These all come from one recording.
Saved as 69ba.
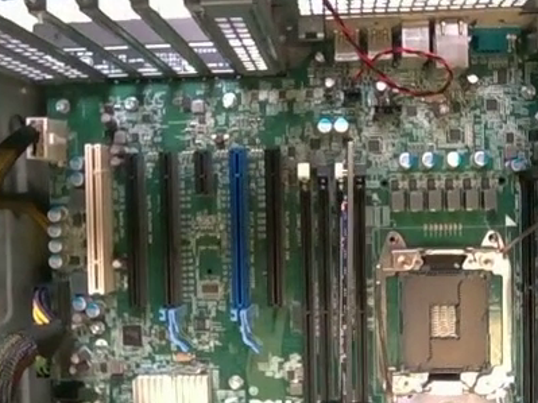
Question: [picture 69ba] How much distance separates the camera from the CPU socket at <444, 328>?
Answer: I'd estimate 30.4 centimetres.

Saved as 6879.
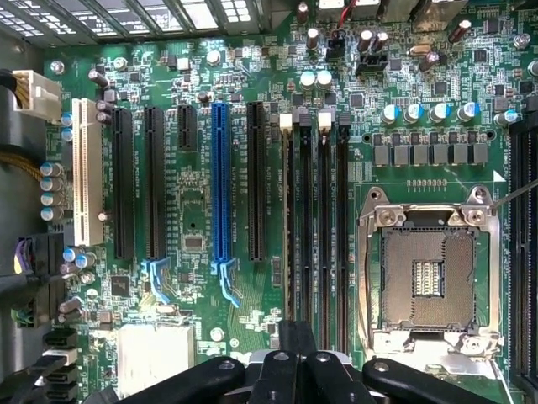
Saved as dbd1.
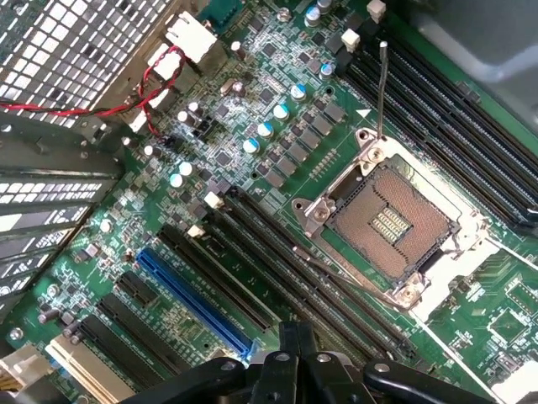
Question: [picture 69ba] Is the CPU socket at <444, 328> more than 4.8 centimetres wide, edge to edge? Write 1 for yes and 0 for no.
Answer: 1

